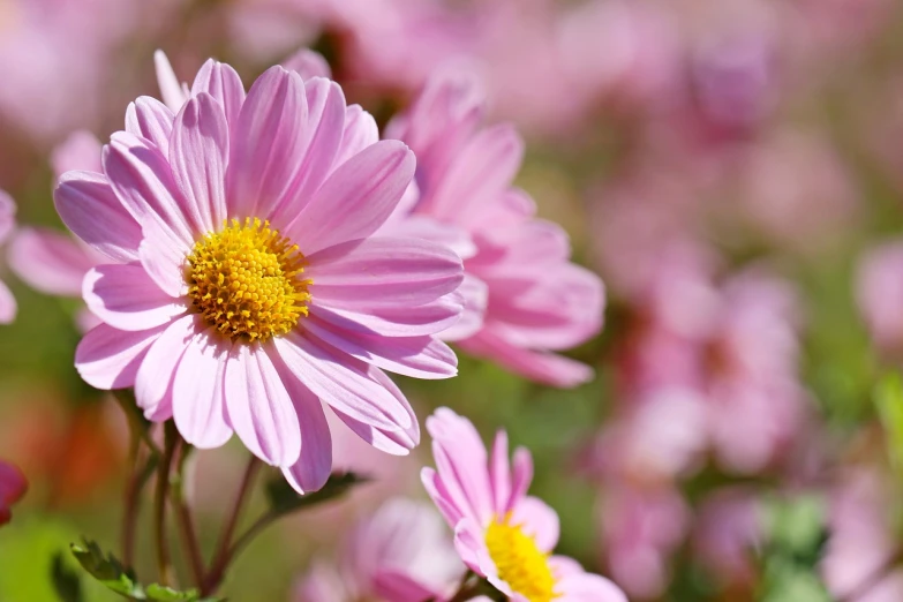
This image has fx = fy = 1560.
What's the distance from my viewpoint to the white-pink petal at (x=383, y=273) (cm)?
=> 18.1
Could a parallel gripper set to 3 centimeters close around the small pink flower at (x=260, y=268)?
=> nope
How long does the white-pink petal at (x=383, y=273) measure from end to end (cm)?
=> 1.7
